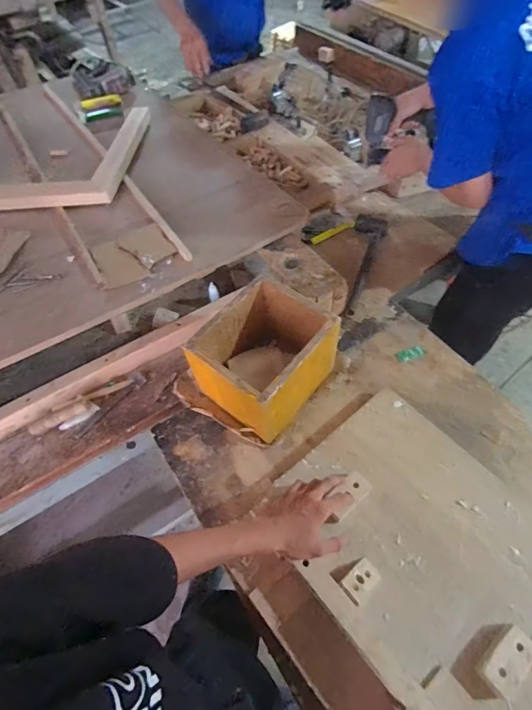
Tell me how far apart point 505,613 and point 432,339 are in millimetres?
494

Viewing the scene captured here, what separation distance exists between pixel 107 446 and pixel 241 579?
36.9cm

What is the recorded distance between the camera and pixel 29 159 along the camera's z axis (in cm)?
108.8

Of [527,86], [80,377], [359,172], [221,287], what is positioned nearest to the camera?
[527,86]

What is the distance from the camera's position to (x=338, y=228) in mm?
1073

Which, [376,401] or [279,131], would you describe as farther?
[279,131]

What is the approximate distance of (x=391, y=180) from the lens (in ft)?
3.643

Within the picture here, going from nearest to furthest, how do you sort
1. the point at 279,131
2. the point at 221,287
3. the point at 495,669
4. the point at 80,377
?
the point at 495,669 → the point at 80,377 → the point at 221,287 → the point at 279,131

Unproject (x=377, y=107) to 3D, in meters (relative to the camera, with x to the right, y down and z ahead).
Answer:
(0.295, -0.652, 1.029)

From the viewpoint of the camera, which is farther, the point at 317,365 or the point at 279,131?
the point at 279,131

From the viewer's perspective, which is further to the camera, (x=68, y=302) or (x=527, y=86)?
(x=68, y=302)

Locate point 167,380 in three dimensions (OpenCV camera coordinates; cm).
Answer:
(-21.2, 5.5, 83.6)

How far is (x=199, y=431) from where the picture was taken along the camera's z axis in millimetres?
751

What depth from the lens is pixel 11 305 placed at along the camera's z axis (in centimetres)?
79.5

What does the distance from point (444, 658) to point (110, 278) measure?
84.4 centimetres

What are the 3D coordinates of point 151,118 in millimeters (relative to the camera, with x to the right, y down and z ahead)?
(-370, -767, 1263)

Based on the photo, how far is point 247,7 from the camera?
5.390 feet

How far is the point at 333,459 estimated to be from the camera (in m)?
0.676

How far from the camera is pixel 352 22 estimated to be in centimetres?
177.4

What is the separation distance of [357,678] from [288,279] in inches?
26.64

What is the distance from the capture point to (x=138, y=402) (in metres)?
0.803

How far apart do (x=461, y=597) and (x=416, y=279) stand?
0.715 m

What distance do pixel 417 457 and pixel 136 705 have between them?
0.547 m
